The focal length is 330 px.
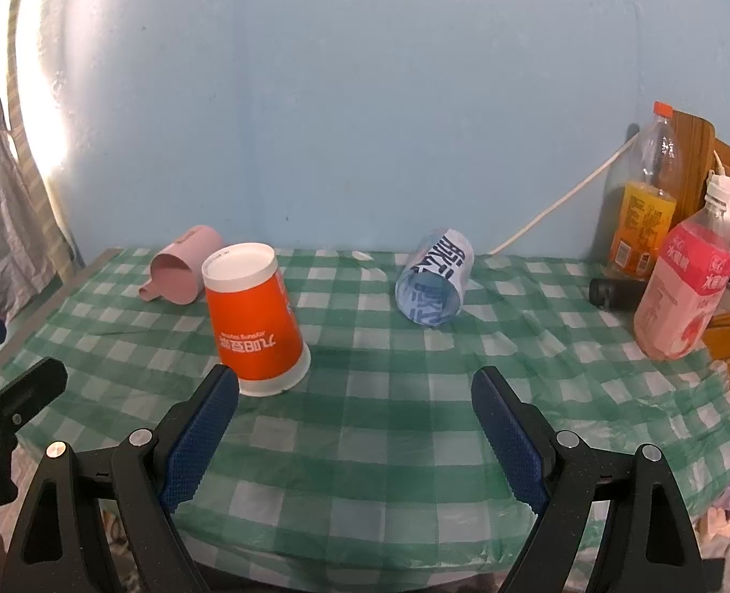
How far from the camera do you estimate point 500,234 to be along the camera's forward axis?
44.7cm

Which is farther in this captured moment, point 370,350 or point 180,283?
point 180,283

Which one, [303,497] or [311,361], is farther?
[311,361]

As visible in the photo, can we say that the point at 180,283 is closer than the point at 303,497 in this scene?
No

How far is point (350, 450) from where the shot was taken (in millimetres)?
227

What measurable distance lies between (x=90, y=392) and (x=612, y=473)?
39.8 cm

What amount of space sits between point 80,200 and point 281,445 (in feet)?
2.14

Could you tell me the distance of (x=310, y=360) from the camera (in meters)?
0.30

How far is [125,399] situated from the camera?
248 mm

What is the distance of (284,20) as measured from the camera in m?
0.30

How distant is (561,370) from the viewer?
0.905ft

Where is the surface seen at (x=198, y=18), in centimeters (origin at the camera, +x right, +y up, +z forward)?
(-23.1, 38.5, 29.5)

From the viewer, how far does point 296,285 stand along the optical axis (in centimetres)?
40.9

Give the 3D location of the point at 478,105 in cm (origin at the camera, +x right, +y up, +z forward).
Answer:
(14.4, 23.8, 35.0)

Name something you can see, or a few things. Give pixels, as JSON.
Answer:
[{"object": "pink bottle", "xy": [684, 294]}, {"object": "orange-drink bottle", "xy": [644, 203]}, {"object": "blue-printed clear cup", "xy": [434, 278]}, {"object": "wooden rack", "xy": [693, 154]}]

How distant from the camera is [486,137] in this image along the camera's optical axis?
37.2 centimetres

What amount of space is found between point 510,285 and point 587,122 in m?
0.26

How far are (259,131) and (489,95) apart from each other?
1.009ft
